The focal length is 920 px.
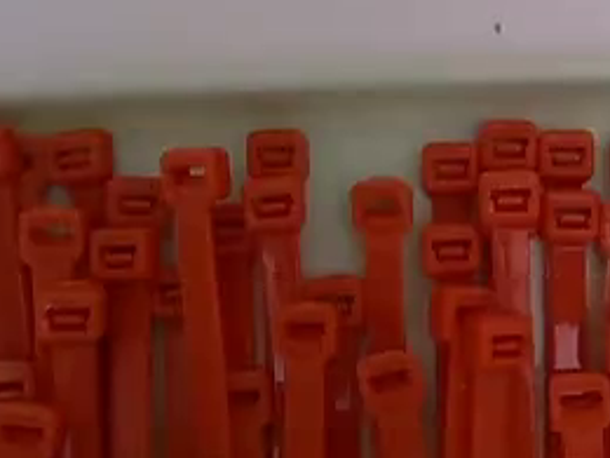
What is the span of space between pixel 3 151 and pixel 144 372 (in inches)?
1.55

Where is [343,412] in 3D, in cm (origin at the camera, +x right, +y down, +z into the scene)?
(0.6, 2.8, 14.3)

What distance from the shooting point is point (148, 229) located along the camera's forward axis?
145 mm

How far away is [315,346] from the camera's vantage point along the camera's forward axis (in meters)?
0.14

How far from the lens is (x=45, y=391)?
14.5 centimetres

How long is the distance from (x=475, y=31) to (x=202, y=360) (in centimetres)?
7.0

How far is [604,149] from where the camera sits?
14.5cm

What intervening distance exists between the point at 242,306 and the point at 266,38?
4.5cm

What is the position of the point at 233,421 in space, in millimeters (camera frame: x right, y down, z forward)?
(-10, 29, 143)

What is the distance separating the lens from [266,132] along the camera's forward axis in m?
0.15

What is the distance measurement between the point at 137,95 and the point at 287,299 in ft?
0.13

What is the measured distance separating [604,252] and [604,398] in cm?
2.3

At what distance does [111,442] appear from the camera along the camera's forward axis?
5.69 inches

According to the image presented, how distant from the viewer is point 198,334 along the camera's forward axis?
14.2 centimetres

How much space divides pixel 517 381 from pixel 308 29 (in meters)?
0.07

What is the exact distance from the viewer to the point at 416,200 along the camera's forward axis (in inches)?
5.83

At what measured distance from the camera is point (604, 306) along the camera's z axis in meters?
0.14

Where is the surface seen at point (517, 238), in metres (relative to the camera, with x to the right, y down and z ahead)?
(0.033, 0.001, 0.140)
